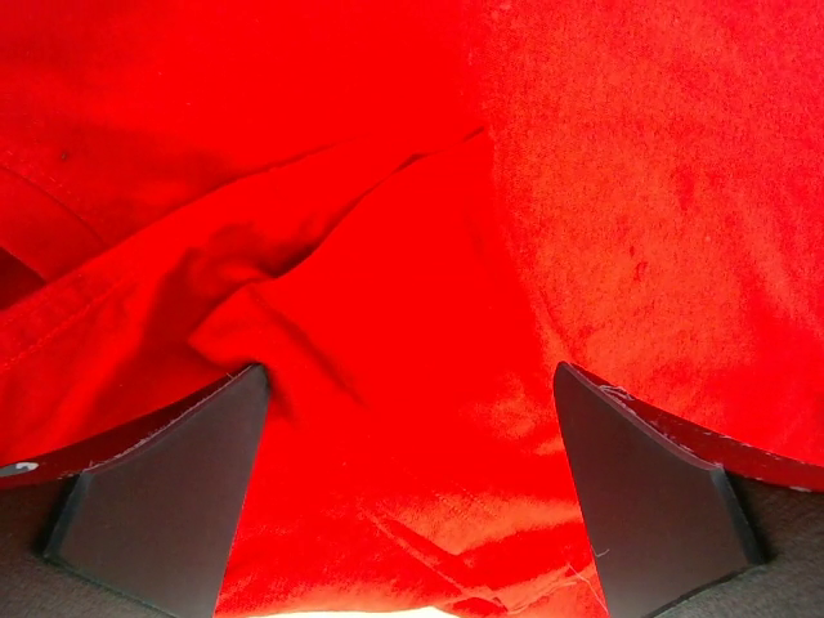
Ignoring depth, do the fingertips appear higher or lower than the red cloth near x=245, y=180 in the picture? lower
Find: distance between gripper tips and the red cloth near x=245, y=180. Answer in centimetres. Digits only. 7
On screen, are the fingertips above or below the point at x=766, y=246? below
